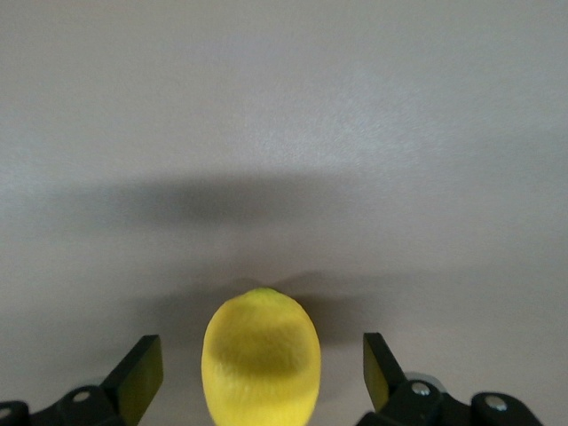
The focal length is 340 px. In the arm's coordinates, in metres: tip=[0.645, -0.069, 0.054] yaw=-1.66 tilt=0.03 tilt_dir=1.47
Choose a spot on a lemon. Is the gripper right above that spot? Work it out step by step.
Lemon: pixel (261, 357)
Where the gripper would land: (263, 339)
Error right in the image ≈ -0.001 m
Error up in the image ≈ -0.005 m
Image right, in the arm's axes = (cos(yaw), sin(yaw)) = (cos(-1.66), sin(-1.66)) = (-0.089, -0.996)
Image up, in the arm's axes = (-sin(yaw), cos(yaw)) = (0.996, -0.089)
Move = error right × image right + error up × image up = -0.001 × (-0.089, -0.996) + (-0.005) × (0.996, -0.089) = (-0.005, 0.001) m
Target = tip + move = (0.645, -0.069) + (-0.005, 0.001) = (0.640, -0.068) m
Distance to move = √((-0.005)² + 0.001²) = 0.005 m
Lined up (within 0.02 m)? 0.005 < 0.02, so yes
